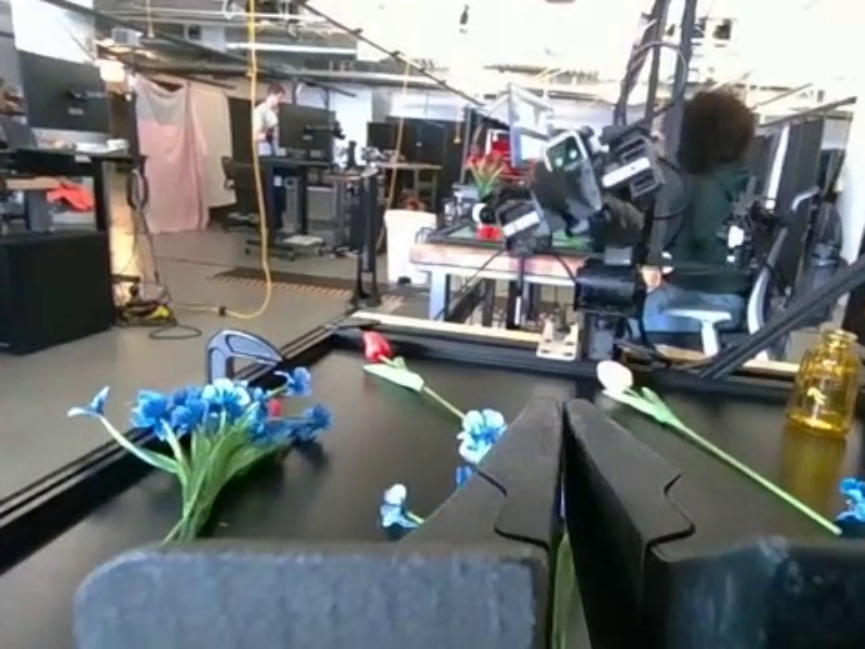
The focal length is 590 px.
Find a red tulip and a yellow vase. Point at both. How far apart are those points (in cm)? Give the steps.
Red tulip: pixel (380, 349), depth ≈ 75.3 cm
Yellow vase: pixel (820, 409), depth ≈ 63.0 cm
Difference across the image ≈ 50.3 cm
Depth difference = 75.3 - 63.0 = 12.3 cm
Straight-line distance = √(difference across the image² + depth difference²) = √(50.3² + 12.3²) = 51.8 cm
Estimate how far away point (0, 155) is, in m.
3.323
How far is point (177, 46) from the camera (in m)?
4.943
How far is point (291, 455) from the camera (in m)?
0.507
